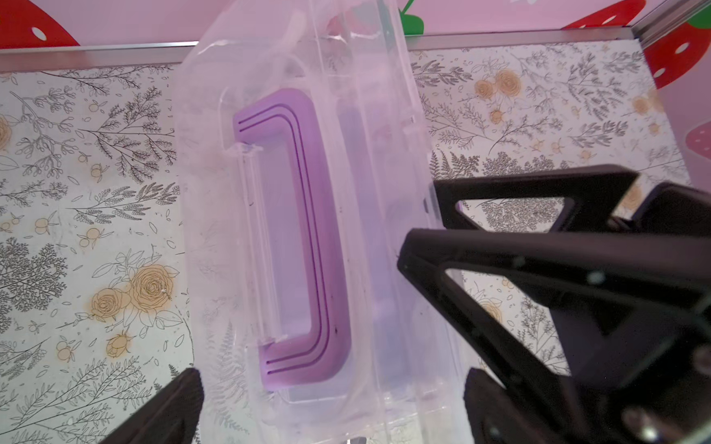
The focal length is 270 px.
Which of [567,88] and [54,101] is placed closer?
[54,101]

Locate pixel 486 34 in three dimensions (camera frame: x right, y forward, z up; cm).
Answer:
(19.1, 42.6, 25.9)

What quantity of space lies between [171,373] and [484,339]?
0.952 feet

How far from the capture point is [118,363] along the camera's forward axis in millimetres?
241

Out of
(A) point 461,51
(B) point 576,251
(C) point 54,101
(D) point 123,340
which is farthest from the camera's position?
(A) point 461,51

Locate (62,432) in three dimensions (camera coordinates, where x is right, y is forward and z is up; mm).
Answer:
(-266, 222, -177)

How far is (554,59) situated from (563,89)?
0.045 m

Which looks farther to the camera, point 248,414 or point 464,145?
point 464,145

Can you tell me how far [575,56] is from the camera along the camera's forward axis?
442 millimetres

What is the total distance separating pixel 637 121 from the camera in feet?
1.455

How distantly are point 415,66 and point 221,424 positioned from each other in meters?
0.449

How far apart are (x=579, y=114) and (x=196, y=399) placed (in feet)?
1.772

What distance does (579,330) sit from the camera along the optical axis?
11.5 centimetres

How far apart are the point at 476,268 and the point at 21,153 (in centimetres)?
42.3

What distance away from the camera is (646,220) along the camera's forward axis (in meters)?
0.107

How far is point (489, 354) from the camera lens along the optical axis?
8.9cm

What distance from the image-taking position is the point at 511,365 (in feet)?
0.283

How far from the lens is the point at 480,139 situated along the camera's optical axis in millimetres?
377

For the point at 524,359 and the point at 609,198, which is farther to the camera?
the point at 609,198

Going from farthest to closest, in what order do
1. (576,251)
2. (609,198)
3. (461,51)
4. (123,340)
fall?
(461,51) > (123,340) > (609,198) > (576,251)

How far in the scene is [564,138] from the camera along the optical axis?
1.337ft

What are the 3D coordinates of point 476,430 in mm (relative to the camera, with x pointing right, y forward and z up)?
(38, 88, -62)

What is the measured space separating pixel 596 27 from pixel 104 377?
79.3cm
